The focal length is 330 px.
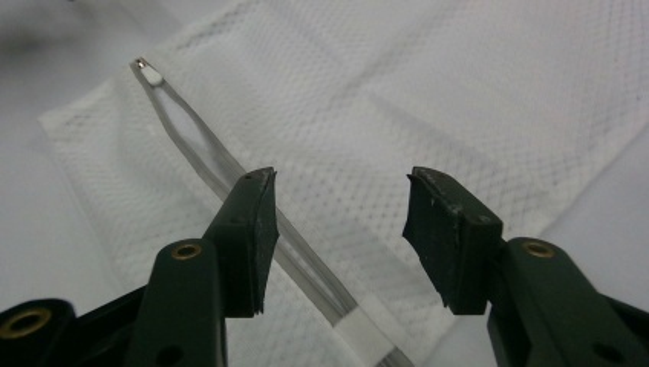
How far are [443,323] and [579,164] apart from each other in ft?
0.380

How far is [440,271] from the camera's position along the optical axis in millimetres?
83

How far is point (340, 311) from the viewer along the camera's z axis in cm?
16.0

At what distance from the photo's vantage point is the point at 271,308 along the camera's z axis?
16.6 cm

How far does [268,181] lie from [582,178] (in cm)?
17.3

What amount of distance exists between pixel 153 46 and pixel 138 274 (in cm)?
19.4

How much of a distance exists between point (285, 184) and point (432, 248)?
0.119 metres

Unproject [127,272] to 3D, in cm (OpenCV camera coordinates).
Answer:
(-11.0, 5.0, 18.5)

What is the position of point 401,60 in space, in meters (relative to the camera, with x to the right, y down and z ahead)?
(0.054, -0.085, 0.230)

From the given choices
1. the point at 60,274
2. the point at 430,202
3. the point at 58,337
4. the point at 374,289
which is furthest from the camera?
the point at 60,274

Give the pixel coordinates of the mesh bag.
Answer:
(427,115)

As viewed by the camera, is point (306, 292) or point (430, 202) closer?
point (430, 202)

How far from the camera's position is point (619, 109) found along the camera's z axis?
19.2 centimetres

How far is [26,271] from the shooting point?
0.195 metres

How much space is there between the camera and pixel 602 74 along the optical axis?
204 mm

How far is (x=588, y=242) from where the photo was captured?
0.161 meters

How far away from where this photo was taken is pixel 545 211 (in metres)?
0.170

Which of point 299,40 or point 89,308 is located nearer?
point 89,308
